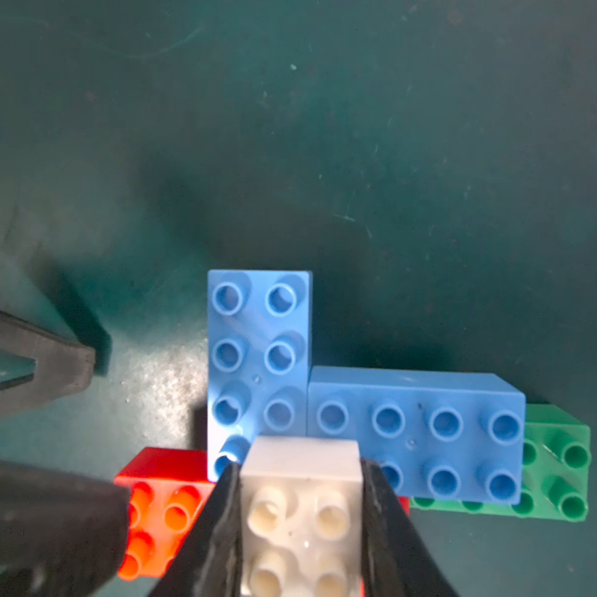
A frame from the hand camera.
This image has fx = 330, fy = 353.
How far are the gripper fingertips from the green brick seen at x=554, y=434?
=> Something like 9.0 centimetres.
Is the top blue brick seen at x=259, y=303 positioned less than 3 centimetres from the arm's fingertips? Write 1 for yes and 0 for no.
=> 0
